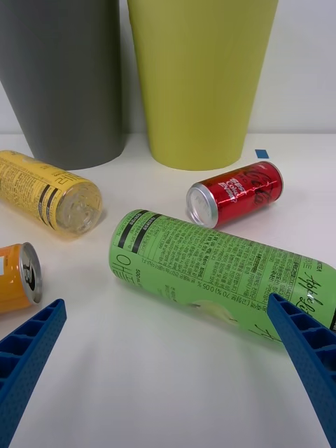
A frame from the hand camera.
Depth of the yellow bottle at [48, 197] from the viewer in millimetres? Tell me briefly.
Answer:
The depth is 268 millimetres.
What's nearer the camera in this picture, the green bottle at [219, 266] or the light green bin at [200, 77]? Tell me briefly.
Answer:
Closer: the green bottle
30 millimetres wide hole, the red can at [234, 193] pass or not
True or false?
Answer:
false
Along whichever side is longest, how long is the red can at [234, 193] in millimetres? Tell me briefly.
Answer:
About 116 millimetres.
